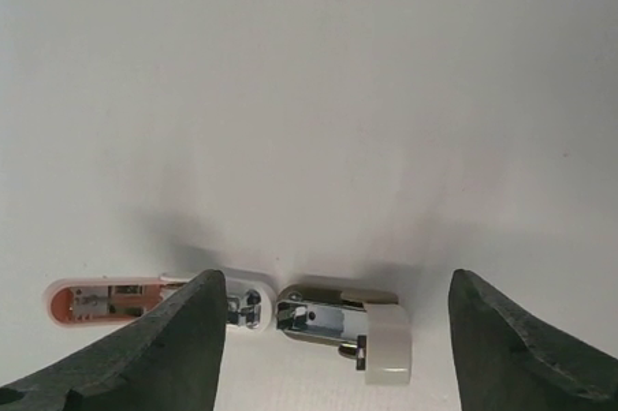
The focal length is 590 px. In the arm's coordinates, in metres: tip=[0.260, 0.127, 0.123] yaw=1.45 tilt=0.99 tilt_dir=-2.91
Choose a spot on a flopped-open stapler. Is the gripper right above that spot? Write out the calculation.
Flopped-open stapler: at (360, 322)
Spot straight below the gripper: (468, 255)
Gap right in the picture ≈ -0.042 m
Gap up in the picture ≈ -0.029 m
Picture right, in the arm's axes = (cos(yaw), sin(yaw)) = (cos(1.45), sin(1.45)) = (0.121, 0.993)
Picture up, in the arm's axes = (-sin(yaw), cos(yaw)) = (-0.993, 0.121)
Move = gap right × picture right + gap up × picture up = -0.042 × (0.121, 0.993) + (-0.029) × (-0.993, 0.121) = (0.024, -0.045) m
Goal = tip + move = (0.260, 0.127) + (0.024, -0.045) = (0.284, 0.082) m
Length of the move = √(0.024² + (-0.045)²) = 0.051 m
Lined up (within 0.02 m)? 0.051 ≥ 0.02, so no
